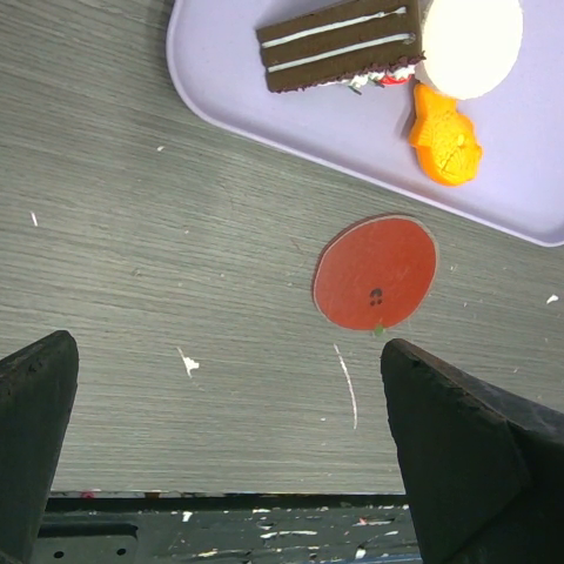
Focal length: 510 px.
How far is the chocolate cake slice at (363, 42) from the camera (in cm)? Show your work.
Real size ≈ 7.0 cm
Edge pixels: (262, 57), (419, 34)
Size in the image = √((419 - 262)² + (57 - 34)²) = 159 px
Distance = focal length · real size / size in the image = 510 · 7.0 / 159 = 22.5 cm
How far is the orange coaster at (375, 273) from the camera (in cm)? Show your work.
Real size ≈ 7.6 cm
Edge pixels: (361, 329), (389, 215)
Size in the image = √((389 - 361)² + (329 - 215)²) = 117 px
Distance = focal length · real size / size in the image = 510 · 7.6 / 117 = 33.1 cm
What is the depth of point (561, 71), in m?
0.297
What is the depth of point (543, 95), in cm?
30.0
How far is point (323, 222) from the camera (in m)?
0.293
